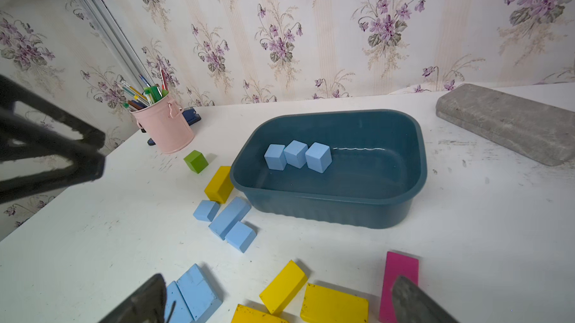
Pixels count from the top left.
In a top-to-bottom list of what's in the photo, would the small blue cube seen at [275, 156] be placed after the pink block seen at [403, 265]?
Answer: no
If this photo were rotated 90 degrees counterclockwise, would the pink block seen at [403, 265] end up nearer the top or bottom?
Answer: top
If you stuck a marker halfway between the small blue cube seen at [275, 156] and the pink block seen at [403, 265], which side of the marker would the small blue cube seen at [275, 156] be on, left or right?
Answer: left
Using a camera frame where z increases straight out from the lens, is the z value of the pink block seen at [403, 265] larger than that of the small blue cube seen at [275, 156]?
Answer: no
